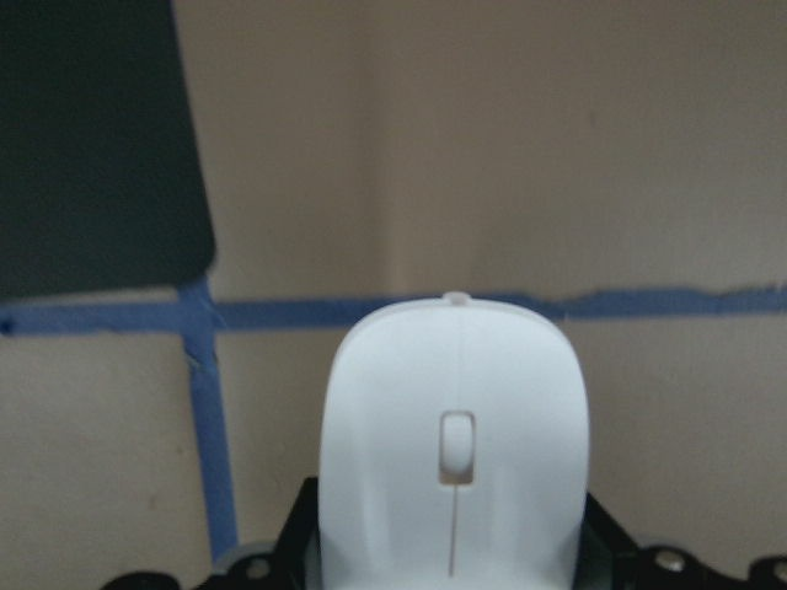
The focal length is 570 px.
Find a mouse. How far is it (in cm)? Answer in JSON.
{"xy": [455, 443], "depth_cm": 12.7}
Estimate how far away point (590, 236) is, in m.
0.174
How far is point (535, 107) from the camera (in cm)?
16.2
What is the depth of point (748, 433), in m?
0.196
